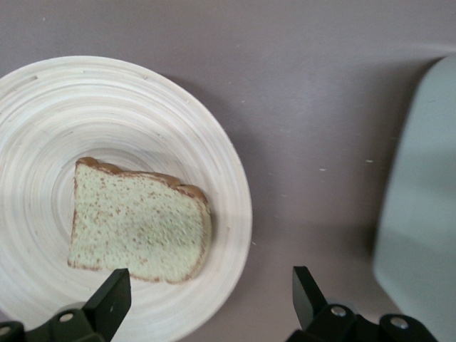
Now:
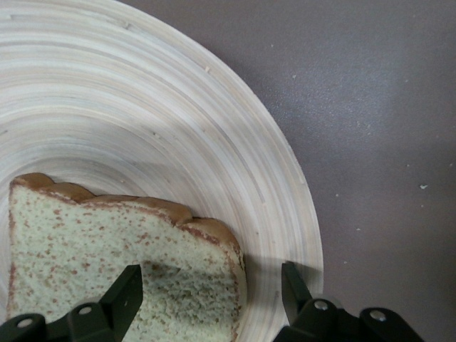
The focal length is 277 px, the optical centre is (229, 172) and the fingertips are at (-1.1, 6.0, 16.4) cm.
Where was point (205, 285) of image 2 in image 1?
[186, 222]
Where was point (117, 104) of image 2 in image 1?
[138, 118]
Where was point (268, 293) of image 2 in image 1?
[223, 228]
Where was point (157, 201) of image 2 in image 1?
[160, 174]
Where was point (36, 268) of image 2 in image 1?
[89, 213]
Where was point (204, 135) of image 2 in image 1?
[187, 137]
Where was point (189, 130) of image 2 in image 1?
[179, 133]
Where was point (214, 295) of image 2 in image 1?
[192, 227]
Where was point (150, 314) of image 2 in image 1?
[155, 240]
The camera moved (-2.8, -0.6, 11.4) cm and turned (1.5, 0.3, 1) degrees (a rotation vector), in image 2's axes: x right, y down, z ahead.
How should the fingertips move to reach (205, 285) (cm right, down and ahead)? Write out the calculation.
In image 1: (186, 222)
Lens distortion: small
Without the rotation = (186, 222) rotated by (-1.5, -0.3, -1) degrees = (185, 230)
Parallax in y = 230 − 285 = -55 px
Pixels from centre = 230 − 172 = 58 px
Depth = (focal length × move down − pixels from centre × move ahead) / parallax = (277 × (-0.6) − 58 × 11.4) / (-55) = (-166.2 − 661.2) / (-55) = -827.4 / (-55) = 15.0 cm
Right of the camera = (x − centre x) × depth / focal length = (205 − 229) × 15.0 / 277 = -1.3 cm
Down from the camera = (y − centre y) × depth / focal length = (285 − 172) × 15.0 / 277 = 6.1 cm
Offset = (right, down, depth) − fingertips = (-1.3, 6.1, 15.0) − (-1.1, 6.0, 16.4) = (-0.2, 0.1, -1.4) cm
Between the fingers? yes
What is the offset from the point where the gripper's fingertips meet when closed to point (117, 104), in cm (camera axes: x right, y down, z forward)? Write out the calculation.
In image 1: (138, 118)
Lens distortion: small
Without the rotation = (138, 118) rotated by (-1.5, -0.3, -1) degrees = (136, 127)
Parallax in y = 127 − 104 = 23 px
Pixels from centre = 127 − 172 = -45 px
Depth = (focal length × move down − pixels from centre × move ahead) / parallax = (277 × (-0.6) − (-45) × 11.4) / 23 = (-166.2 − (-513)) / 23 = 346.8 / 23 = 15.1 cm
Right of the camera = (x − centre x) × depth / focal length = (117 − 229) × 15.1 / 277 = -6.1 cm
Down from the camera = (y − centre y) × depth / focal length = (104 − 172) × 15.1 / 277 = -3.7 cm
Offset = (right, down, depth) − fingertips = (-6.1, -3.7, 15.1) − (-1.1, 6.0, 16.4) = (-5.0, -9.7, -1.3) cm
Between the fingers? no
